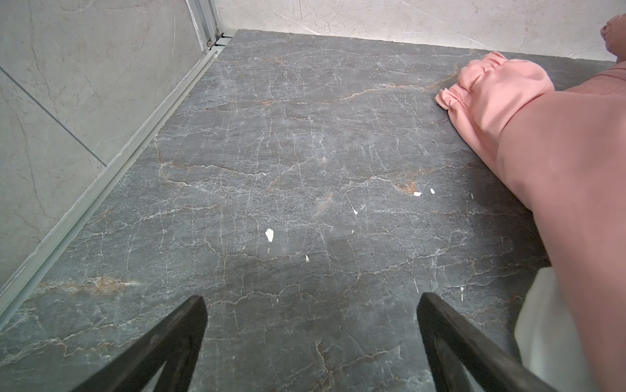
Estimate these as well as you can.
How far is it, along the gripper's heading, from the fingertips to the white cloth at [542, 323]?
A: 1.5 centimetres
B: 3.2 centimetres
A
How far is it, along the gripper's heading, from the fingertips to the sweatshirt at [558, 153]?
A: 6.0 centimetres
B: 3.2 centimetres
A
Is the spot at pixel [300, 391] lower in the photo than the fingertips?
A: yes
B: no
A
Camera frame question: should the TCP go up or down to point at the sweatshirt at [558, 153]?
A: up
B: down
A
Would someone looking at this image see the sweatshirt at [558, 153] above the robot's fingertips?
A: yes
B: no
A
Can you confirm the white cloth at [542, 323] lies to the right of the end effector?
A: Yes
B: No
A
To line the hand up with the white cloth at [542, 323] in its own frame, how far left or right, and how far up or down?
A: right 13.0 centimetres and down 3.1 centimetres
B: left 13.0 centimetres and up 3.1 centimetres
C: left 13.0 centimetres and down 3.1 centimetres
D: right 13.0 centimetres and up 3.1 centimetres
A
